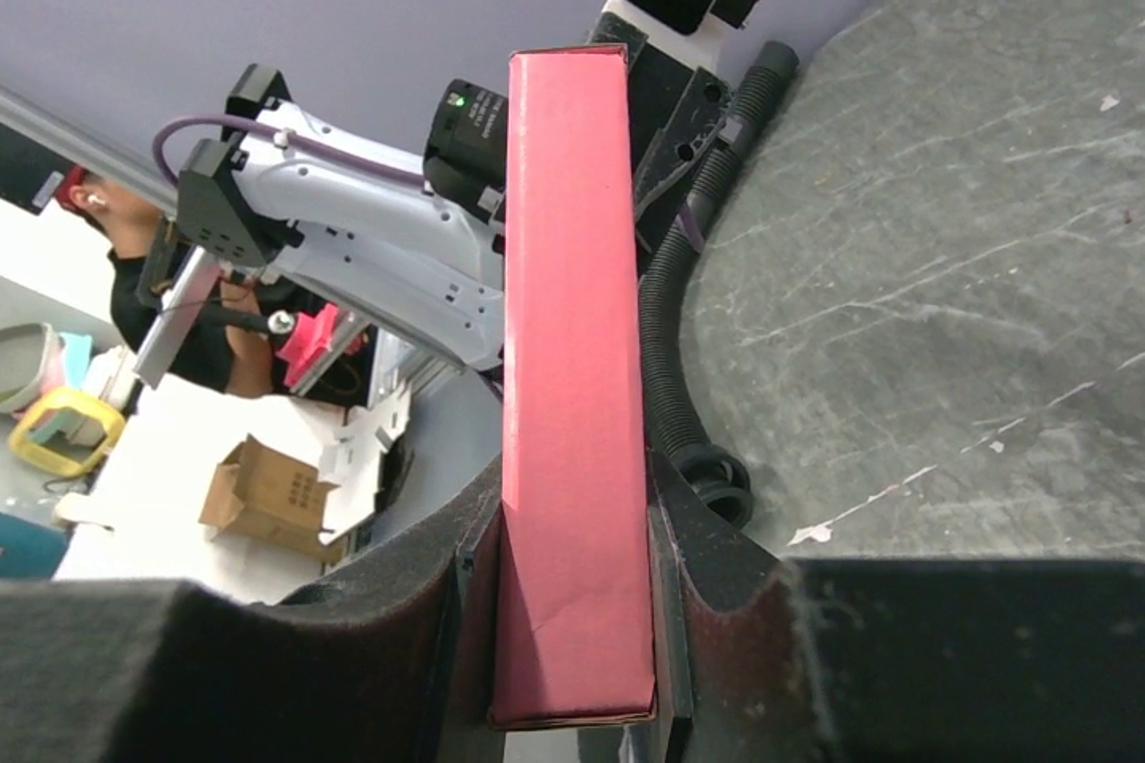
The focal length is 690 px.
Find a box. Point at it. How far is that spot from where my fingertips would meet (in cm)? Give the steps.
Where the fingertips would meet: at (588, 465), depth ≈ 14.9 cm
Box: at (570, 352), depth ≈ 11.6 cm
Ahead = object depth - fingertip depth = 11.6 - 14.9 = -3.3 cm
Right of the fingertips ≈ -0.2 cm
Down from the fingertips ≈ -2.3 cm
Total distance = sqrt(ahead^2 + right^2 + down^2) = sqrt((-3.3)^2 + (-0.2)^2 + (-2.3)^2) = 4.0 cm
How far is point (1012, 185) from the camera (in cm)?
49.6
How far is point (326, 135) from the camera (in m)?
0.44
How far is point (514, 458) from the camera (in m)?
0.11
